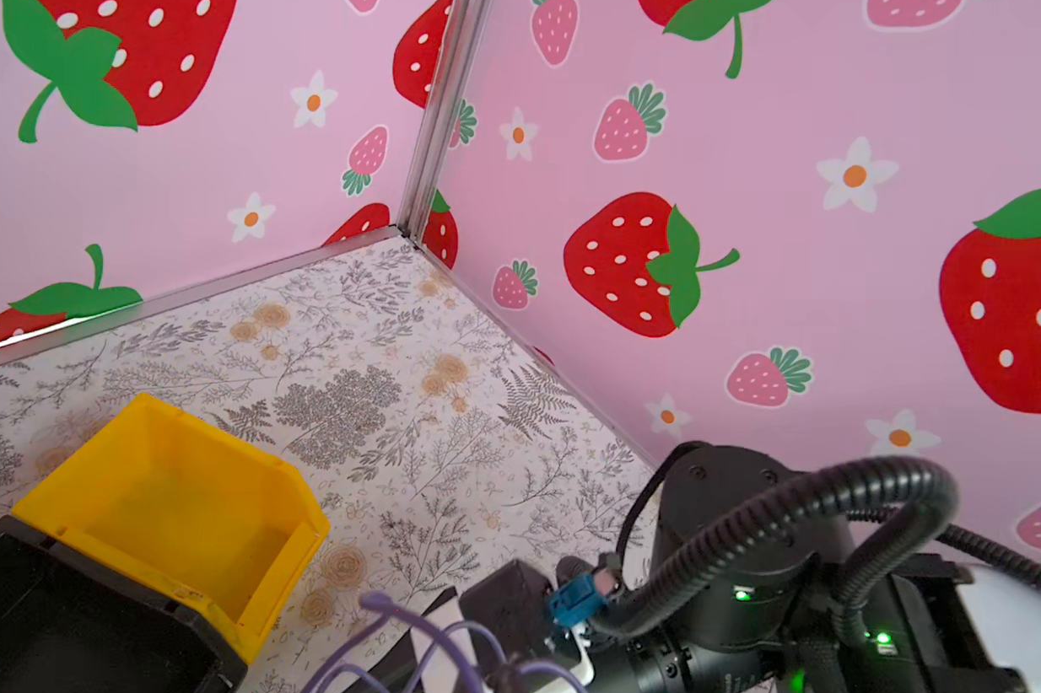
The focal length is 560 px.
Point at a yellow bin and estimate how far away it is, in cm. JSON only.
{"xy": [180, 506], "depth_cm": 48.7}
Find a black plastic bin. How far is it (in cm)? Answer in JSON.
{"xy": [45, 685], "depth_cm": 38.1}
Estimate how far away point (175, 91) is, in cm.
52.6
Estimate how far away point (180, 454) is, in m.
0.478
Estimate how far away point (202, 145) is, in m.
0.580
